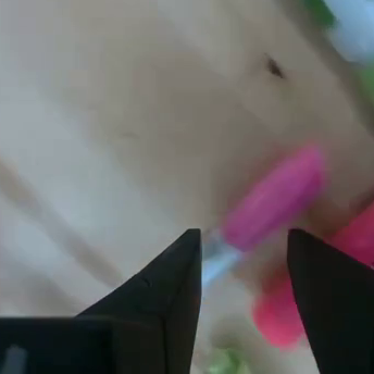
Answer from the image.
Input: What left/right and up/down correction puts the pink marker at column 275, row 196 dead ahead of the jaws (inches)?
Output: 0.4 in right and 0.5 in up, roughly.
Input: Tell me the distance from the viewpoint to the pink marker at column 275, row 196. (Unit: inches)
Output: Close to 4.2 in.
